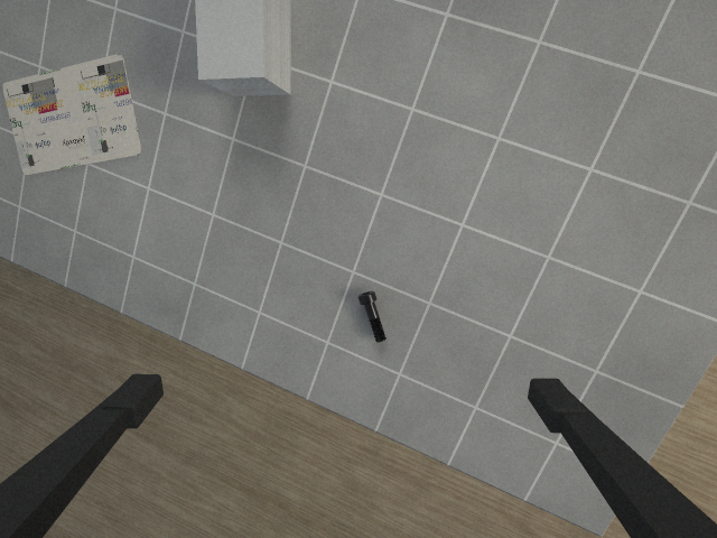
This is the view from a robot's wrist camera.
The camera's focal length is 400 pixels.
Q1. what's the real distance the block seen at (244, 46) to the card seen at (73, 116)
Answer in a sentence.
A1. The distance is about 13.0 centimetres.

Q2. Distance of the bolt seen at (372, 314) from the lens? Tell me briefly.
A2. Roughly 20.6 centimetres.

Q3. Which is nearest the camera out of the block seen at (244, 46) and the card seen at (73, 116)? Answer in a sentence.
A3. The block is closest.

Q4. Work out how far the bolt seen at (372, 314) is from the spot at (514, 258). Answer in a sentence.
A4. My estimate is 7.5 centimetres.

